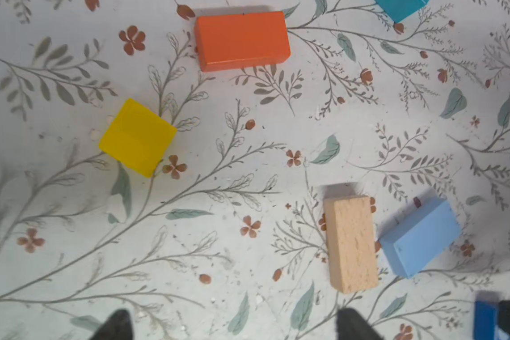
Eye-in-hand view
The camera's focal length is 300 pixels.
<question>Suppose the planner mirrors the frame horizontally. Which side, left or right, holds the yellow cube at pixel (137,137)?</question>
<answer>Right</answer>
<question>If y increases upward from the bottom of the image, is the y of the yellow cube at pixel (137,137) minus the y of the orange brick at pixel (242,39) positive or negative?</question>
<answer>Negative</answer>
